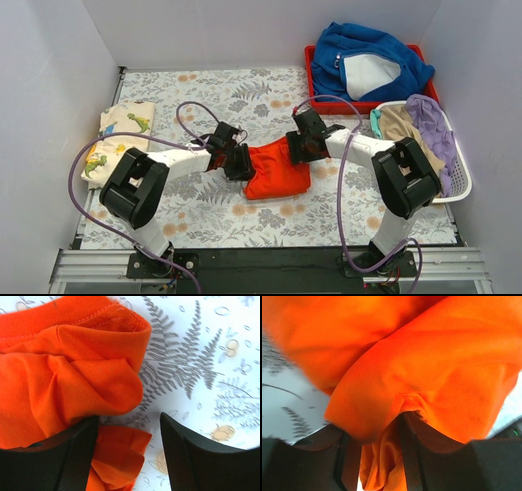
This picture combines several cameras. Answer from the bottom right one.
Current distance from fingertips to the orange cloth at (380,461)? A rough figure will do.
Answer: approximately 4cm
